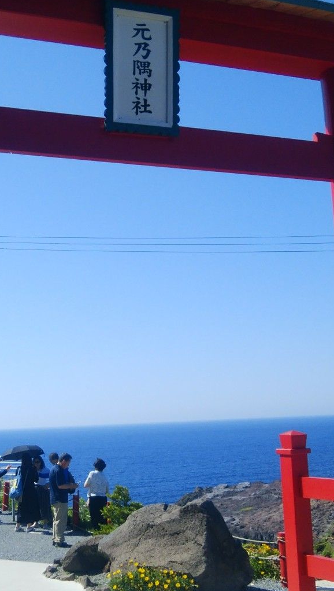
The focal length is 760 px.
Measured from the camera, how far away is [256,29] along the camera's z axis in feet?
19.3

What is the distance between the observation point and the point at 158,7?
5.37 m

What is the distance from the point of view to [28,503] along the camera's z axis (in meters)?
13.9

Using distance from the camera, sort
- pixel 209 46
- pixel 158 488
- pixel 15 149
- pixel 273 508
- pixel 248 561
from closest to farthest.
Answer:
pixel 15 149 → pixel 209 46 → pixel 248 561 → pixel 273 508 → pixel 158 488

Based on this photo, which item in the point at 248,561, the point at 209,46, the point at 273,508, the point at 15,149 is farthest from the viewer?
the point at 273,508

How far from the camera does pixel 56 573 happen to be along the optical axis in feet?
30.4

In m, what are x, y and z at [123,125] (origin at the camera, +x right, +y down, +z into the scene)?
(-0.29, -1.13, 5.18)

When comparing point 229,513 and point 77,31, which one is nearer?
point 77,31

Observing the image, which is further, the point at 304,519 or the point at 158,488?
the point at 158,488

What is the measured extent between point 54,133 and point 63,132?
7cm

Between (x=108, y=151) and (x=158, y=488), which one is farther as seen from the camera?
(x=158, y=488)

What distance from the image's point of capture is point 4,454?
18349mm

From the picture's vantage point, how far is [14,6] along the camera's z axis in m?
4.98

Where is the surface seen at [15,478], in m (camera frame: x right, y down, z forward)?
(-3.32, 4.02, 16.43)

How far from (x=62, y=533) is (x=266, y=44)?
8646 millimetres

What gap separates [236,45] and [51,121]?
1.65 m

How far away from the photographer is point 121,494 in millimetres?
15201

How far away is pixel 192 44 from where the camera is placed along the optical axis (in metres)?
5.70

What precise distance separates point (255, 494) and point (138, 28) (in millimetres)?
28889

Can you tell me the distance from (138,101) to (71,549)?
6.13 meters

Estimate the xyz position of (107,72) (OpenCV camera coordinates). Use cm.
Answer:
(-40, -150, 523)

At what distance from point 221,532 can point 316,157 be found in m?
4.51

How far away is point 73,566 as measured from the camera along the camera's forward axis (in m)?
9.19
